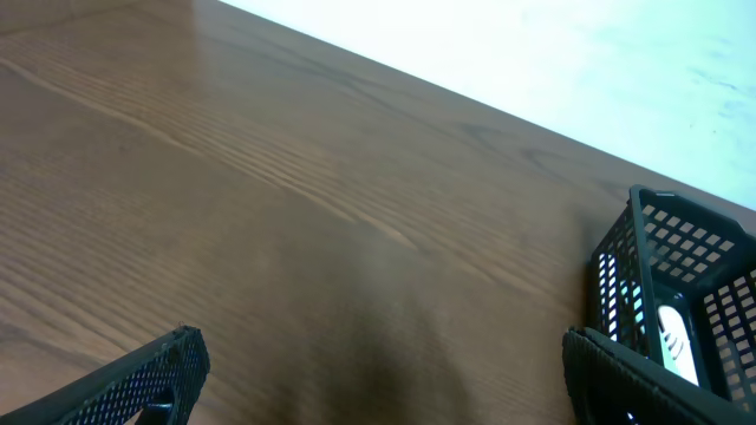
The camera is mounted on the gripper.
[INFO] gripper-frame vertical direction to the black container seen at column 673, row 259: Down
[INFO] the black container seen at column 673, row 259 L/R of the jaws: Right
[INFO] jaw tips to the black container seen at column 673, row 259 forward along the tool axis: 23.9 cm
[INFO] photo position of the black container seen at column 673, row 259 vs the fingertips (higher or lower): Higher
